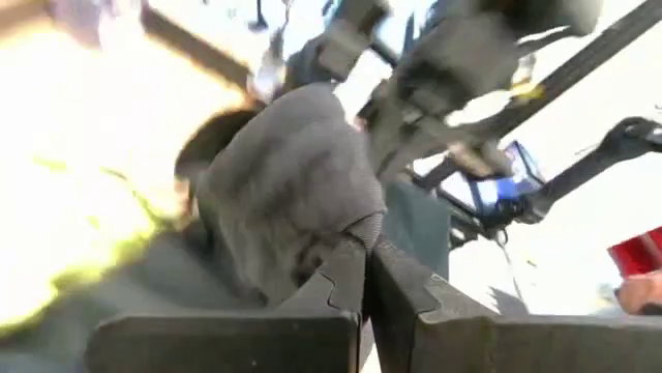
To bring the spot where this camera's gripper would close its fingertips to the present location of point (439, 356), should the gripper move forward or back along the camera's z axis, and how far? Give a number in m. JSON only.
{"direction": "back", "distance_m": 0.060}

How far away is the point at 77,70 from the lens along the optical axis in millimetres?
430

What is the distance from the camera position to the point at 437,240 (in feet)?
1.881

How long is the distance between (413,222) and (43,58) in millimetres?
565

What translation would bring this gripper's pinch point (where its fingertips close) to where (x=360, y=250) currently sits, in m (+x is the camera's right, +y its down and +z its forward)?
(-0.003, -0.003, -0.021)

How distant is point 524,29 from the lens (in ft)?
0.742

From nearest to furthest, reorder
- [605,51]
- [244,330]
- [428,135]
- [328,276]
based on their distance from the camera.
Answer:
[244,330] → [328,276] → [428,135] → [605,51]

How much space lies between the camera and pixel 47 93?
1.285 feet

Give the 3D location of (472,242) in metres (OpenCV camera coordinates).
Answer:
(0.364, 0.138, 0.879)

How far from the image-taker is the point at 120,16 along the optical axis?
45.8 cm

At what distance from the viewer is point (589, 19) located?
0.691ft

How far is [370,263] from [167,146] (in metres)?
0.439

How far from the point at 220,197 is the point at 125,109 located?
1.307ft

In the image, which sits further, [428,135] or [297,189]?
[428,135]

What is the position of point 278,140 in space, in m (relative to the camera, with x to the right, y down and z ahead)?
(-0.021, -0.019, 0.125)

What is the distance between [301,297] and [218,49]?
631mm

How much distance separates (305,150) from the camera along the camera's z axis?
12.0 centimetres

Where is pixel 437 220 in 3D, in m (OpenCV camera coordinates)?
(0.184, 0.053, 0.597)

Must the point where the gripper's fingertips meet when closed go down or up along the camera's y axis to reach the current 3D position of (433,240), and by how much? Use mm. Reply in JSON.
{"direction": "down", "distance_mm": 67}

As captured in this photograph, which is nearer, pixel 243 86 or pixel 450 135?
pixel 450 135

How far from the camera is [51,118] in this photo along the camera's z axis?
1.244 feet

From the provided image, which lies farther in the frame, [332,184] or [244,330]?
[332,184]

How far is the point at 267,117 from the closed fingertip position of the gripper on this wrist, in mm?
62

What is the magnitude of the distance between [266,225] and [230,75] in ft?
1.812

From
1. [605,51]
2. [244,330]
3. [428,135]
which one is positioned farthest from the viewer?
[605,51]

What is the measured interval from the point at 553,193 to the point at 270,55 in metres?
0.742

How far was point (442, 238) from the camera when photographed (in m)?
0.580
